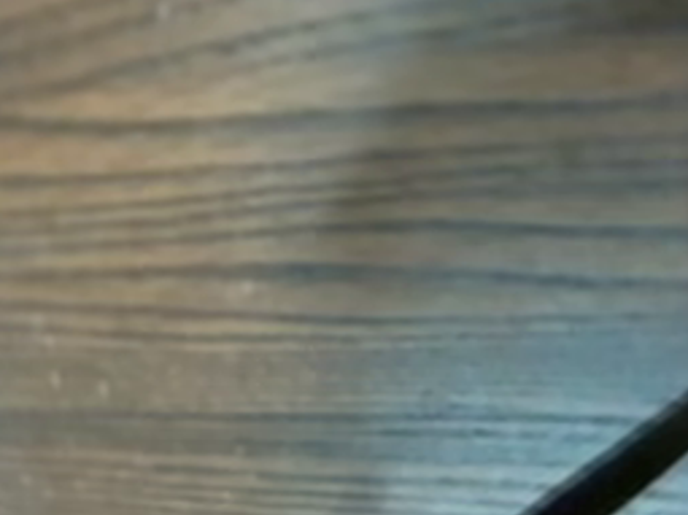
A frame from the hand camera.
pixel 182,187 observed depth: 17.7 centimeters
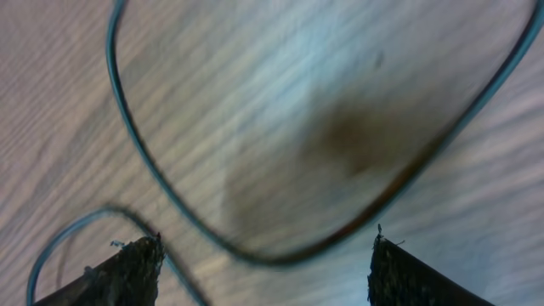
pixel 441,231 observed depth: 12.4 centimeters
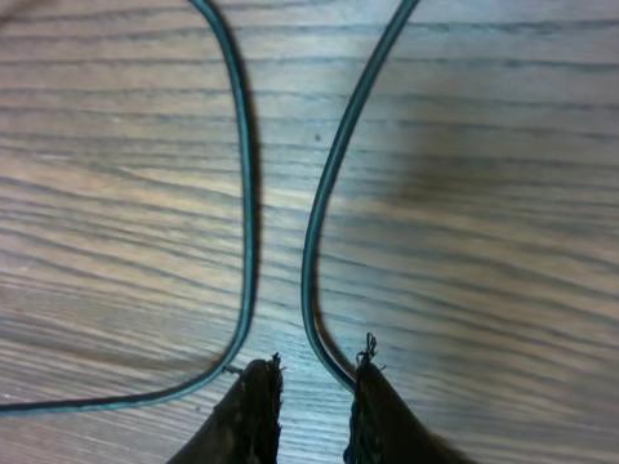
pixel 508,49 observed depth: 11.3 centimeters
